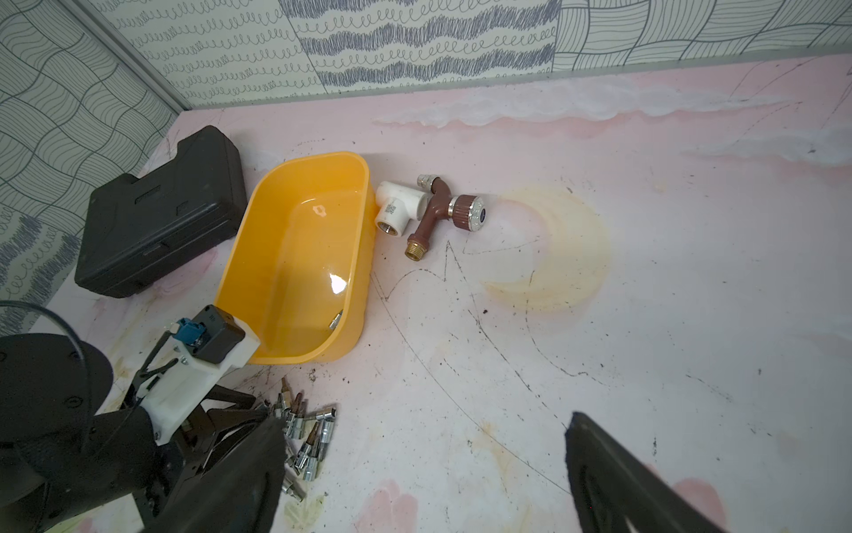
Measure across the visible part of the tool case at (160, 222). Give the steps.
Real size ≈ 16.1 cm
Edge pixels: (134, 176), (184, 263)
Apparent size = sqrt((184 - 134)^2 + (263 - 176)^2) = 100 px
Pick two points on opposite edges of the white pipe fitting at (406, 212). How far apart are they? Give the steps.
Real size ≈ 5.5 cm
Edge pixels: (378, 205), (422, 217)
Apparent size = sqrt((422 - 378)^2 + (217 - 205)^2) = 46 px
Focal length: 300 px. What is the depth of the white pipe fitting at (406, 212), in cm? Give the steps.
Depth = focal length * real size / apparent size = 300 * 5.5 / 46 = 35.9 cm
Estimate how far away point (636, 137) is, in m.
0.365
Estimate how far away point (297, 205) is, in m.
0.439
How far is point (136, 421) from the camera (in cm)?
21.8
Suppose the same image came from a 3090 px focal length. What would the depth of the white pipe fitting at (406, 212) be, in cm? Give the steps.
Depth = focal length * real size / apparent size = 3090 * 5.5 / 46 = 369.5 cm
